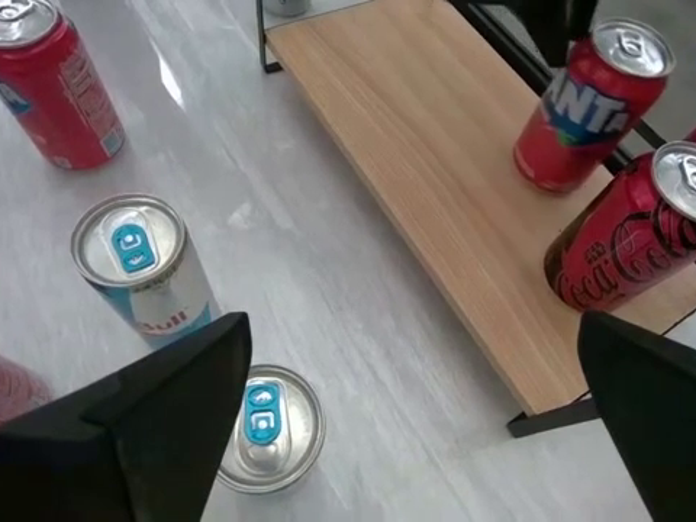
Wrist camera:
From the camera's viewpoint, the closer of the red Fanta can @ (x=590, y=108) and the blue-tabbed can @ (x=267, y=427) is the blue-tabbed can.
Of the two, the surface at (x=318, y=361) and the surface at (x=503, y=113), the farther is the surface at (x=503, y=113).
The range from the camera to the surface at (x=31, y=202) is 39.7 cm.
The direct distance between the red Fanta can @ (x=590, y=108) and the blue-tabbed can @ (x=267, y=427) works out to 28.5 cm.
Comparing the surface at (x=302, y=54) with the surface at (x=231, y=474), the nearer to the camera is the surface at (x=231, y=474).
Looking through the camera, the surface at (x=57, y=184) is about 40.5 cm away.
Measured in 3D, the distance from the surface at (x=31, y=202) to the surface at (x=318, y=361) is 27.3 cm.
